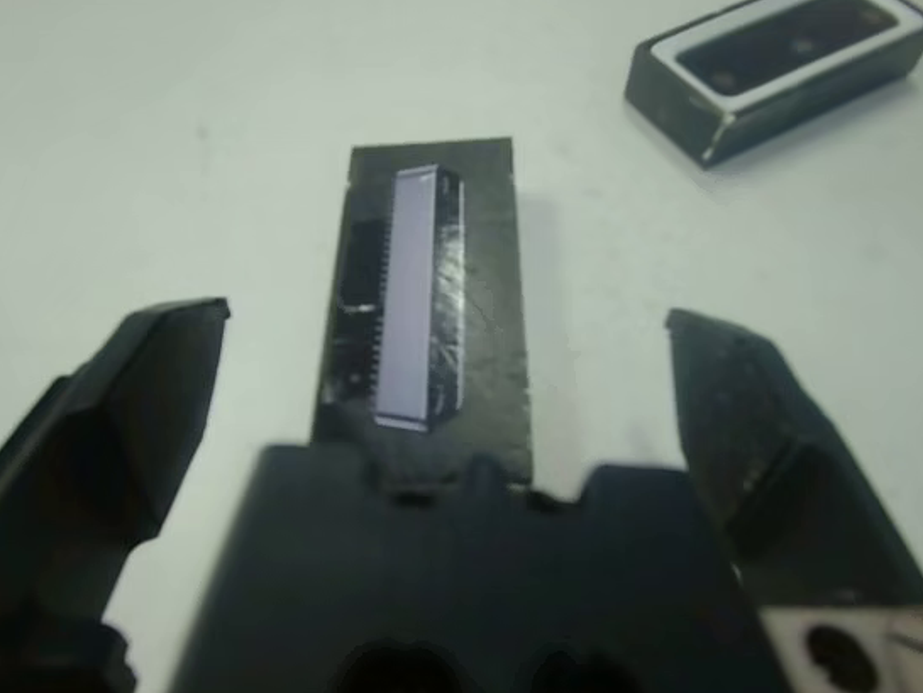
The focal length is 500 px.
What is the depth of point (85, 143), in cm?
21.3
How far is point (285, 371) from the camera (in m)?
0.155
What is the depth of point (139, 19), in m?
0.253
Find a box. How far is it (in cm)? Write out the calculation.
Location: (425, 376)
Edge pixels: (329, 322), (522, 311)
Size in the image = √((522 − 329)² + (322 − 311)²) = 193 px
Actual size ≈ 5.1 cm
Depth = focal length × actual size / size in the image = 500 × 5.1 / 193 = 13.2 cm
